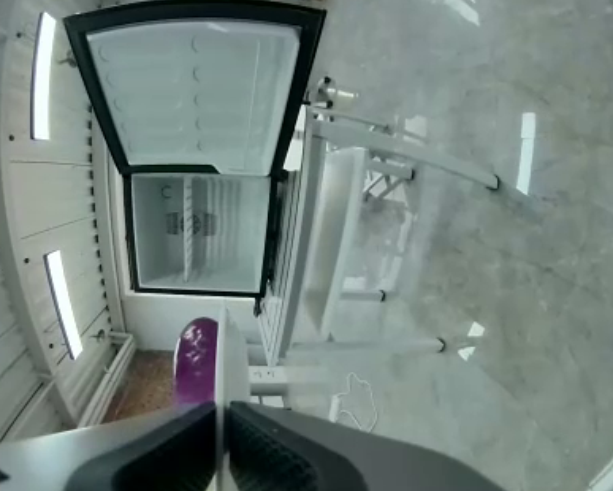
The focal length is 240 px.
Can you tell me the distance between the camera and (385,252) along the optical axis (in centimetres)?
153.6

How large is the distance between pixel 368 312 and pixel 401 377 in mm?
485

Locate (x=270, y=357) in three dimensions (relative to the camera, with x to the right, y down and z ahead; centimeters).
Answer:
(-11.3, 39.0, 77.9)

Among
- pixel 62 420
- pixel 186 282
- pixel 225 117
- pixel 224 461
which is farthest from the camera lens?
pixel 62 420

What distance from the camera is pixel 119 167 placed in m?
0.524

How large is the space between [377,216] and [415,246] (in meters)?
0.405

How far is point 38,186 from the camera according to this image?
145.0 cm

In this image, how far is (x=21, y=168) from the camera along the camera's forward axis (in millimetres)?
1189

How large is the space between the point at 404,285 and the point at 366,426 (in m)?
0.929

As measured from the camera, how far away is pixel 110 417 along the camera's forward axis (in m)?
1.948

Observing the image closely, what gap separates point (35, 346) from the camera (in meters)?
1.162

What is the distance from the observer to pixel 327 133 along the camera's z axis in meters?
0.641

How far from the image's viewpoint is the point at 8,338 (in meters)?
0.919

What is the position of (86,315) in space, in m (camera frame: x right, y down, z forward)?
(-2.988, 0.888, 2.280)

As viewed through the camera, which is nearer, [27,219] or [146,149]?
[146,149]

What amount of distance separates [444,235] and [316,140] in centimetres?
81.6

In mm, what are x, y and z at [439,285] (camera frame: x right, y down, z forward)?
(628, 166, 1119)

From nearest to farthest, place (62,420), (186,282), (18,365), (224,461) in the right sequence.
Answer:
(224,461)
(186,282)
(18,365)
(62,420)

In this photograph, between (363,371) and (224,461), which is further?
(363,371)

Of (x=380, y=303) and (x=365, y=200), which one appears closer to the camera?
(x=380, y=303)

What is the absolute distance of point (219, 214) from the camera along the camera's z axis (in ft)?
2.969

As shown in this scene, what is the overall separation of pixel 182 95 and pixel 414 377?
144.9 centimetres

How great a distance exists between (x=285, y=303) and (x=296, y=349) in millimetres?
218
